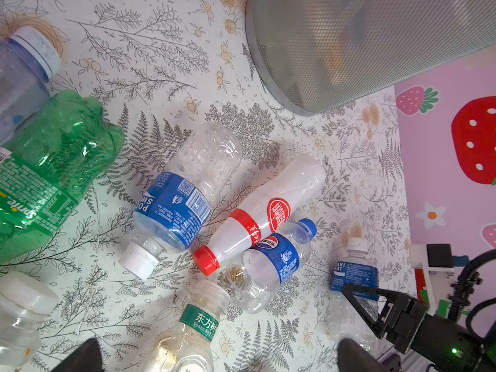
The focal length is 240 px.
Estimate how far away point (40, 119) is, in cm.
17.6
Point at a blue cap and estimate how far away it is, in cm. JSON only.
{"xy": [305, 222], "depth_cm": 34.7}
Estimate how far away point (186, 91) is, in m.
0.298
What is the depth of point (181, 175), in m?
0.236
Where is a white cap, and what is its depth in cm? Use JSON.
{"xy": [27, 37], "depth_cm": 18.2}
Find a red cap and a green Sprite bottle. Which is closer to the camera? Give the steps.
Red cap: pixel (206, 261), depth: about 26.8 cm
Green Sprite bottle: pixel (16, 199), depth: about 15.8 cm
Comparison: 15.8 < 26.8
Closer to the camera: green Sprite bottle
